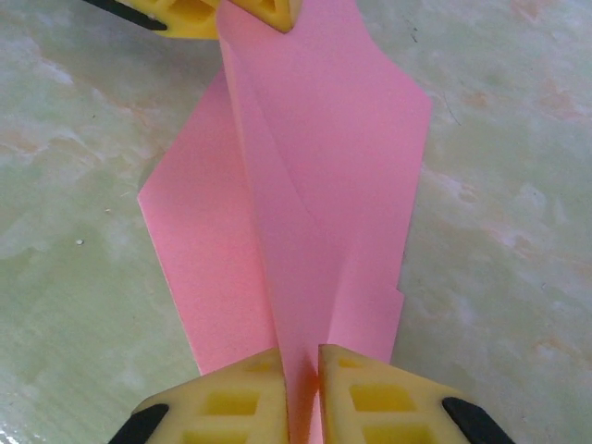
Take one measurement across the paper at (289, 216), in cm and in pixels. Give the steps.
True span ~ 10.2 cm
Edge pixels: (141, 195), (406, 234)
Span in pixels = sqrt((406 - 141)**2 + (234 - 195)**2) = 268 px
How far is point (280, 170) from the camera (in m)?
0.14
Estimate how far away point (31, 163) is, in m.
0.13
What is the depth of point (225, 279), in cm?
12.2
